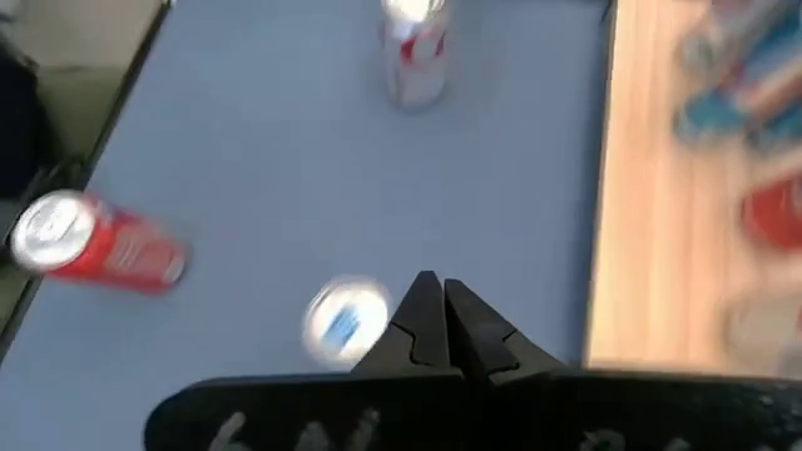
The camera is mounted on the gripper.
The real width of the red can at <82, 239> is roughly 6 centimeters.
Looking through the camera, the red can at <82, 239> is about 28 centimeters away.
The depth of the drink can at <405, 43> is 35 centimeters.
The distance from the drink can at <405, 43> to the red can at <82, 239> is 29 centimeters.
